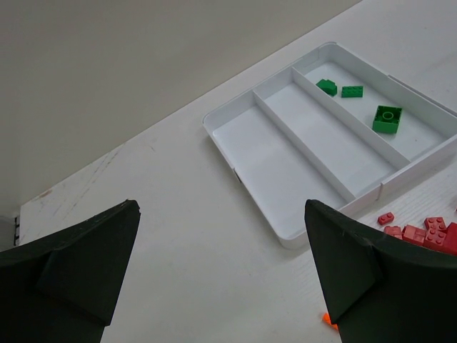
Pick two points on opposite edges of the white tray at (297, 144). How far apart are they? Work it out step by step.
Actual size ~ 26.6 cm
Opposite edges: (245, 186), (409, 86)
Size in pixels = sqrt((409 - 245)**2 + (186 - 86)**2) = 192 px
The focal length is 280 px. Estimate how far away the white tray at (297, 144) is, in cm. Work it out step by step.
Depth = focal length * actual size / size in pixels = 280 * 26.6 / 192 = 38.8 cm
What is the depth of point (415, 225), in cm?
32.2
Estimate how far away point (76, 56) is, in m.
0.426
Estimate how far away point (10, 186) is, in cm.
52.0
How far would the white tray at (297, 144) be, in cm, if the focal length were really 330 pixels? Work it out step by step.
Depth = focal length * actual size / size in pixels = 330 * 26.6 / 192 = 45.7 cm
